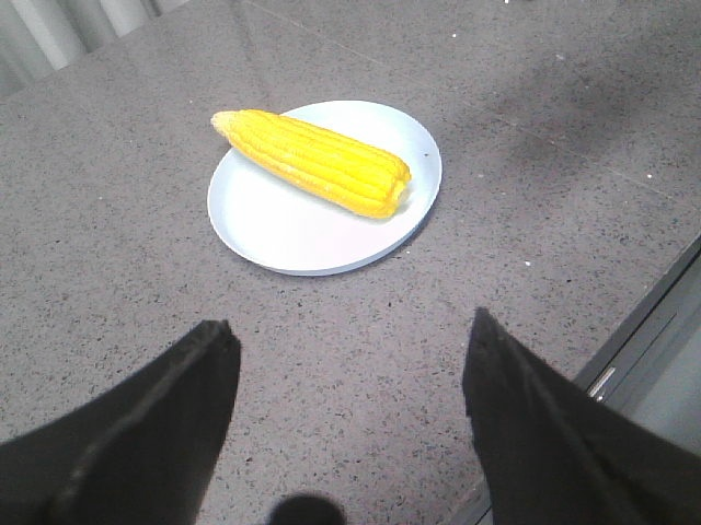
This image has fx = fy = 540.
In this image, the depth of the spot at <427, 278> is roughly 36.2 centimeters.
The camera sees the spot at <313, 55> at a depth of 56.1 centimeters.
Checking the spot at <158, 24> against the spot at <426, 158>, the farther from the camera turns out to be the spot at <158, 24>.
